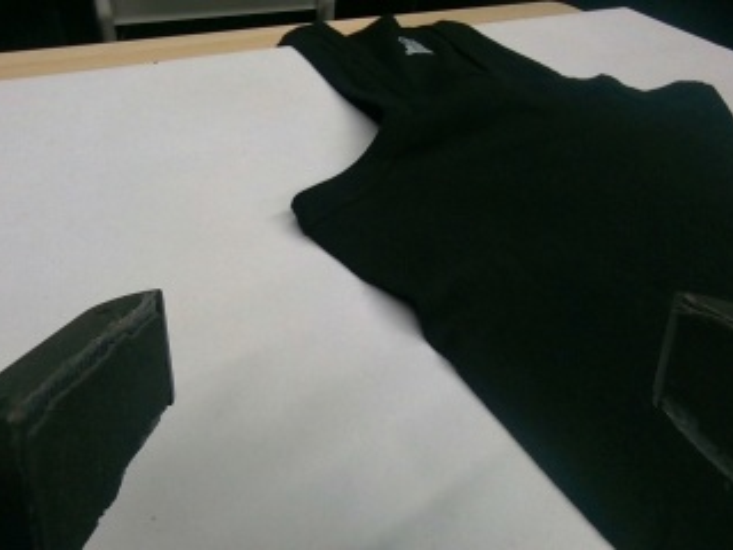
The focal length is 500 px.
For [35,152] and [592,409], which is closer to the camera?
[592,409]

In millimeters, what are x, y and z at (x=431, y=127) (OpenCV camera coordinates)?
(40, -90, 303)

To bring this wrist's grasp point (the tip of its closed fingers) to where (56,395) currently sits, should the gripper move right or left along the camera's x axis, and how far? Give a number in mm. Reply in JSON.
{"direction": "left", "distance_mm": 48}

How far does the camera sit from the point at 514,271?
23.3 cm

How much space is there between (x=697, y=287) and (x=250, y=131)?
257 mm

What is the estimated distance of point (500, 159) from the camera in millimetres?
305

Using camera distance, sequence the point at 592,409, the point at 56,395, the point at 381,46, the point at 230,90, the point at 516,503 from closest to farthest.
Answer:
the point at 56,395, the point at 516,503, the point at 592,409, the point at 230,90, the point at 381,46

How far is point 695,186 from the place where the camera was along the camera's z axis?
31.6cm

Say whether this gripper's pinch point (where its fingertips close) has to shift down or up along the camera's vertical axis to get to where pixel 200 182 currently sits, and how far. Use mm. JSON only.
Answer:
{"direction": "up", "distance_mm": 56}

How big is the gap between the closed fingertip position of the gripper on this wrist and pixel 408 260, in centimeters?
11.8

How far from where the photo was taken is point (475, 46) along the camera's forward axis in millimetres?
445

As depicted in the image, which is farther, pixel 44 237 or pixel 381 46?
pixel 381 46

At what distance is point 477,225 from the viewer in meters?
0.25

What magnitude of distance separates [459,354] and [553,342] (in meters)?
0.04

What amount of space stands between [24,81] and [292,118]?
0.17m

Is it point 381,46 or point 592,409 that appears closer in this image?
point 592,409

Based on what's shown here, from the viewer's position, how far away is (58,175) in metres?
0.25

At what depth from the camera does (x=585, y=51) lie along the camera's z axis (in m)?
0.49

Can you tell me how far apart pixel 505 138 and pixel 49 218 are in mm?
264

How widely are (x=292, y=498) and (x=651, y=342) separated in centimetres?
16.1

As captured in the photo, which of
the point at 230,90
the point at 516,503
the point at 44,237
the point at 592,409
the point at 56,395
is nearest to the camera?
the point at 56,395

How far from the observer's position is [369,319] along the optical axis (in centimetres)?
20.7

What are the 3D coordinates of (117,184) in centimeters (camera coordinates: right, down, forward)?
(-12.4, -4.5, 24.8)

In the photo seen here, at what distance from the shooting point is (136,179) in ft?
0.83

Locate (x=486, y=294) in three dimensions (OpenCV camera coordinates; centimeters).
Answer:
(5.3, 0.9, 22.0)

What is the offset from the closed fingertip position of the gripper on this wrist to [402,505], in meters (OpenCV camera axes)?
(0.001, 0.064, 0.041)

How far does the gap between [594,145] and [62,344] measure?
348 millimetres
